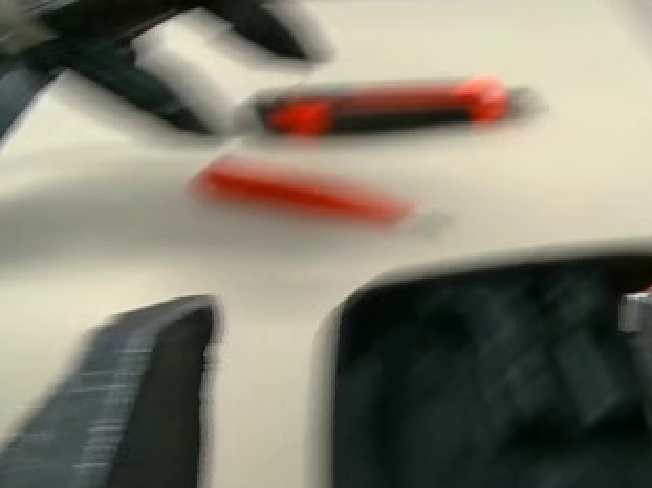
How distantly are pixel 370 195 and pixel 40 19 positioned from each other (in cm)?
18.5

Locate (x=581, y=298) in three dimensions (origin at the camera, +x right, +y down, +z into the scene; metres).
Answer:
(0.091, 0.019, 0.289)

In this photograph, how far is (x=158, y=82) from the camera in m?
0.336

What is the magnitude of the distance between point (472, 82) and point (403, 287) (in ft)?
0.829

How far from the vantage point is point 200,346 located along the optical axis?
0.341 feet

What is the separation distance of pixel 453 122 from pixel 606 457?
0.298m

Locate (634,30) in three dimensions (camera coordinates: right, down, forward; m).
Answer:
(0.235, -0.163, 0.628)

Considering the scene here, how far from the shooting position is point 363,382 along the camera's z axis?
27.0 centimetres

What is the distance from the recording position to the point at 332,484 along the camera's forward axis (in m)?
0.239

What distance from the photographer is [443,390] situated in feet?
0.881

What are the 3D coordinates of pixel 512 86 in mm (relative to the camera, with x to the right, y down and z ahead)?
(124, -104, 550)

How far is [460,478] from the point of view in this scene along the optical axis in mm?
239

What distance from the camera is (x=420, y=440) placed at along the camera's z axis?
0.827 ft

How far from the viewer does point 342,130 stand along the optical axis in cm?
50.1

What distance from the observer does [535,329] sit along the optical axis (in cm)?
28.1

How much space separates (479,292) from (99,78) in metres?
0.169
